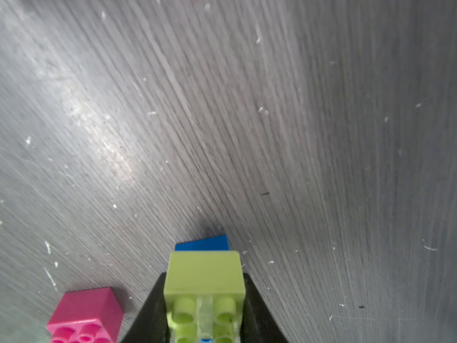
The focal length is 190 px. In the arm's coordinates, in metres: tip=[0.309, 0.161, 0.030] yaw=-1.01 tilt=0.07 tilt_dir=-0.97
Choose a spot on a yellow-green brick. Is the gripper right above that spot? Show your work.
Yellow-green brick: pixel (205, 279)
Spot straight below the gripper: (210, 282)
Error right in the picture ≈ -0.003 m
Error up in the picture ≈ 0.018 m
Picture right, in the arm's axes = (cos(yaw), sin(yaw)) = (cos(-1.01), sin(-1.01)) = (0.532, -0.847)
Picture up, in the arm's axes = (-sin(yaw), cos(yaw)) = (0.847, 0.532)
Move = error right × picture right + error up × picture up = -0.003 × (0.532, -0.847) + 0.018 × (0.847, 0.532) = (0.014, 0.012) m
Goal = tip + move = (0.309, 0.161) + (0.014, 0.012) = (0.323, 0.173) m
Length of the move = √(0.014² + 0.012²) = 0.018 m
Lined up (within 0.02 m)? 0.018 < 0.02, so yes
